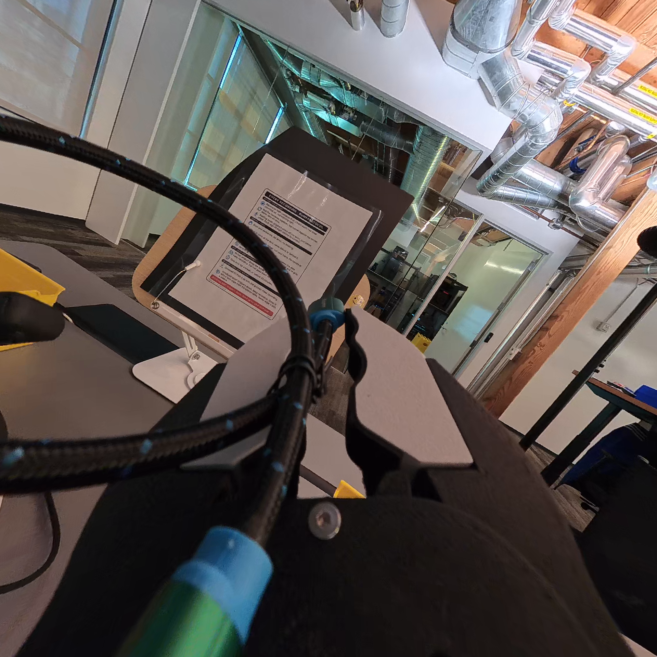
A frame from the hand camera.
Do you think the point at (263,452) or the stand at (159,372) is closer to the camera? point at (263,452)
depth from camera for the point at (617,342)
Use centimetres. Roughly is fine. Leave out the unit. 141
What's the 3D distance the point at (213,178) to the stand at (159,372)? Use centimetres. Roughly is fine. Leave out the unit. 483
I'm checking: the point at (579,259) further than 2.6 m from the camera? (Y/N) Y
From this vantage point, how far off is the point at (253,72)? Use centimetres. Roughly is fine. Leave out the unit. 393
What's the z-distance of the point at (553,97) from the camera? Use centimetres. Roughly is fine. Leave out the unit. 206
